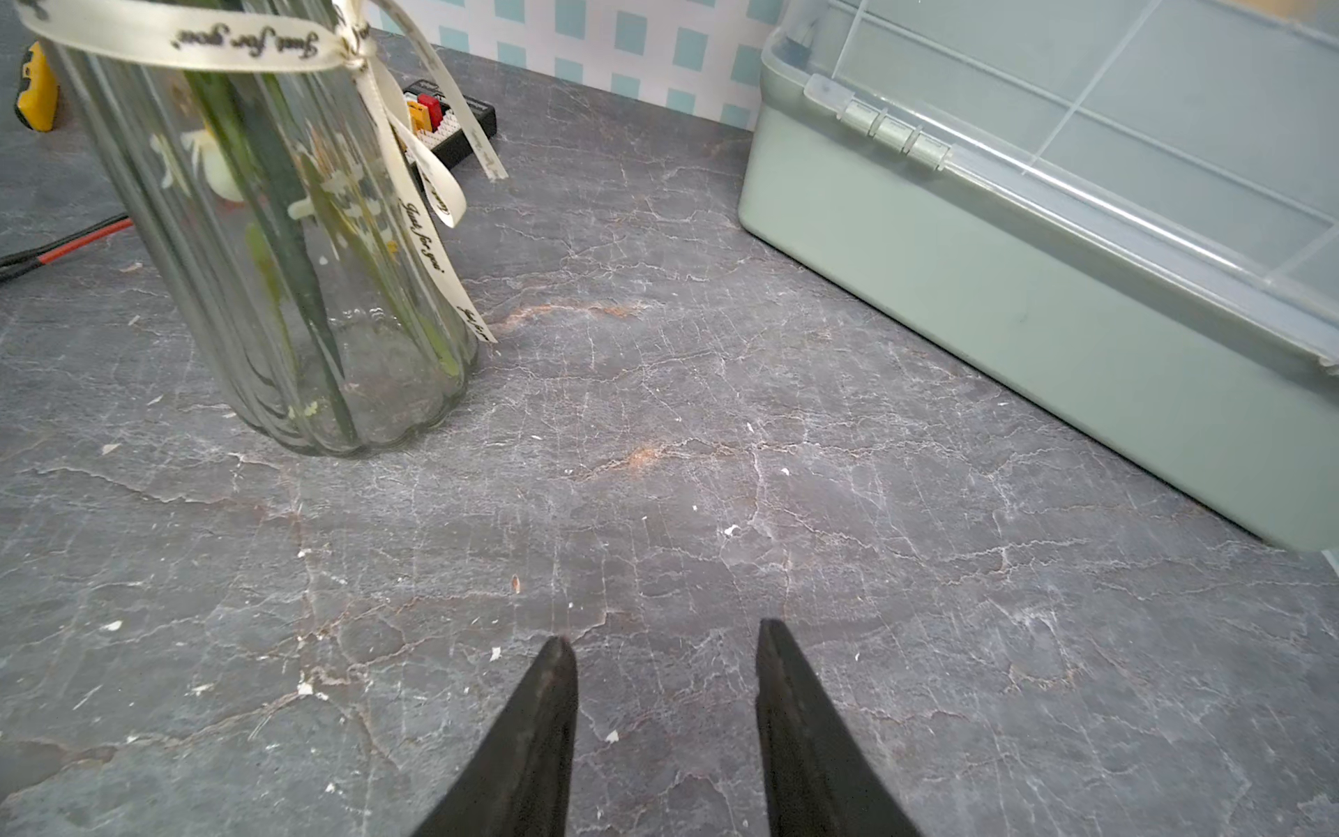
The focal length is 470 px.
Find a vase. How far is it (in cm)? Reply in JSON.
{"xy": [244, 164], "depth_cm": 13.0}
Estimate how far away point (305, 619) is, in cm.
18.0
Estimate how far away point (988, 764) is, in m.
0.19
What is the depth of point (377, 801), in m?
0.15
